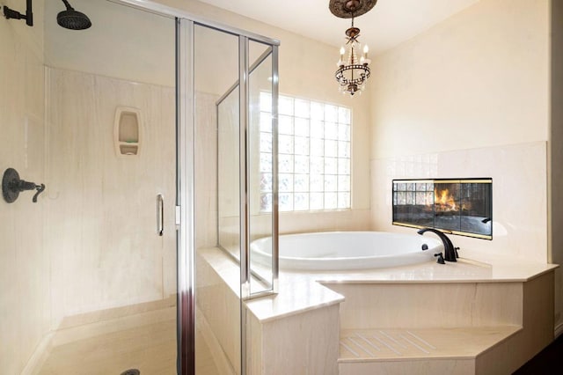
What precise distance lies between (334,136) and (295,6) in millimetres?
1496

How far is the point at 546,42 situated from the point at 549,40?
0.02m

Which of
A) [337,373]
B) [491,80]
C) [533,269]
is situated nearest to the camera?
[337,373]

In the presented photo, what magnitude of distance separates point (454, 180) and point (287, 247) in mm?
1819

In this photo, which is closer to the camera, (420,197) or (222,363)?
(222,363)

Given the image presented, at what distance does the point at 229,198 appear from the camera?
1.50m

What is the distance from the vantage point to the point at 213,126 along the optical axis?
143 centimetres

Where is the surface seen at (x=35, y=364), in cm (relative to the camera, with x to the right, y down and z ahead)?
(-115, 83, 125)

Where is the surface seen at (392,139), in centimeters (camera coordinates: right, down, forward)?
(140, -60, 335)

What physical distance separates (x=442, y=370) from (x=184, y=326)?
139 cm

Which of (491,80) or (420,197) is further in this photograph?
(420,197)

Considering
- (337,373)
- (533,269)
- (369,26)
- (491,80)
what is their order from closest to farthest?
(337,373)
(533,269)
(491,80)
(369,26)

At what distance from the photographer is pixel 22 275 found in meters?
1.22

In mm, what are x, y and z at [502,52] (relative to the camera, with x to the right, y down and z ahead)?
(1937, -1182, 2338)

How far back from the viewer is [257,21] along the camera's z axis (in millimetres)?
2826

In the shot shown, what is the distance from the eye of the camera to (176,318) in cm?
139

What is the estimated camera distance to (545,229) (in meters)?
2.08

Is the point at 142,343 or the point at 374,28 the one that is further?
the point at 374,28

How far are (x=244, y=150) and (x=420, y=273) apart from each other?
4.82ft

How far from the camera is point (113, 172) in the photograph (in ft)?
4.64

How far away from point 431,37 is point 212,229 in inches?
123

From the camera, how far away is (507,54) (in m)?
2.31

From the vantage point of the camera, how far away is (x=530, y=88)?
217 cm
